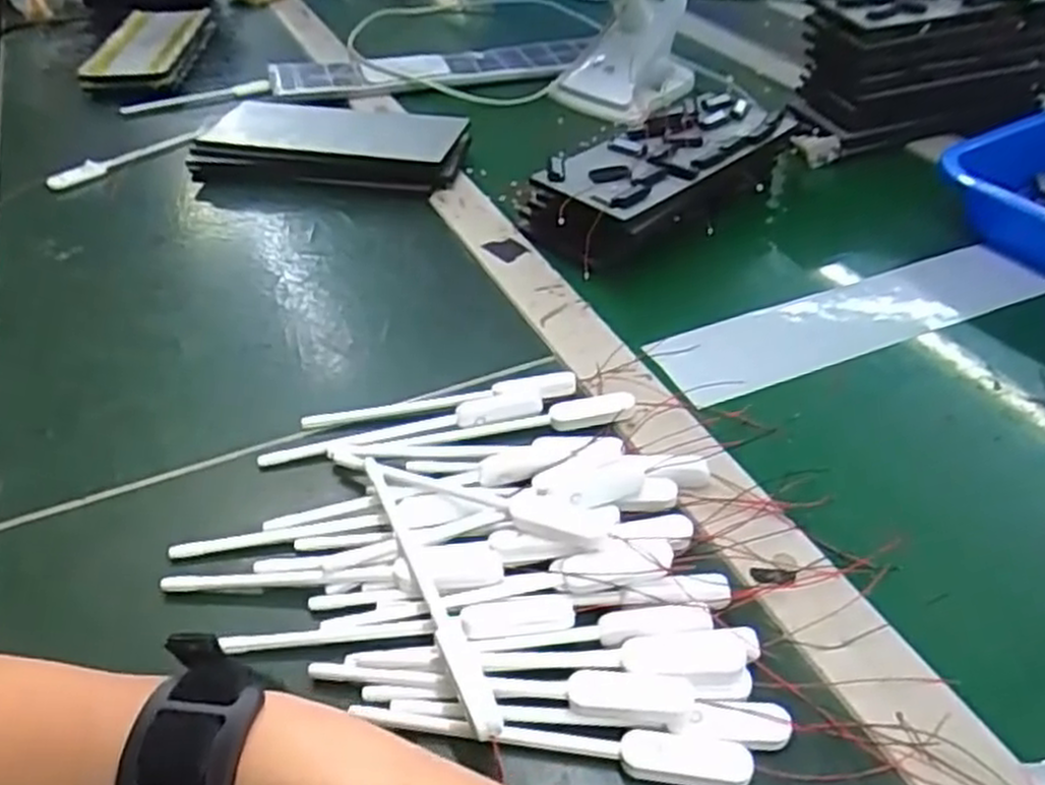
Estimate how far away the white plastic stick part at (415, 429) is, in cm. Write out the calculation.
Opposite edges: (261, 466), (533, 395)
Actual span ≈ 14.5 cm
Span in the image = √((533 − 261)² + (466 − 395)²) = 281 px
Focal length ≈ 810 px
Depth = focal length × actual span ÷ span in the image = 810 × 14.5 ÷ 281 = 41.8 cm
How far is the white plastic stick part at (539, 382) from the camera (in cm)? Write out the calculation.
Opposite edges: (301, 427), (576, 381)
Actual span ≈ 15.0 cm
Span in the image = √((576 − 301)² + (427 − 381)²) = 279 px
Depth = focal length × actual span ÷ span in the image = 810 × 15.0 ÷ 279 = 43.5 cm
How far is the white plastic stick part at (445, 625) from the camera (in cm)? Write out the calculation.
Opposite edges: (369, 458), (495, 739)
Actual span ≈ 12.8 cm
Span in the image = √((495 − 369)² + (739 − 458)²) = 308 px
Depth = focal length × actual span ÷ span in the image = 810 × 12.8 ÷ 308 = 33.7 cm
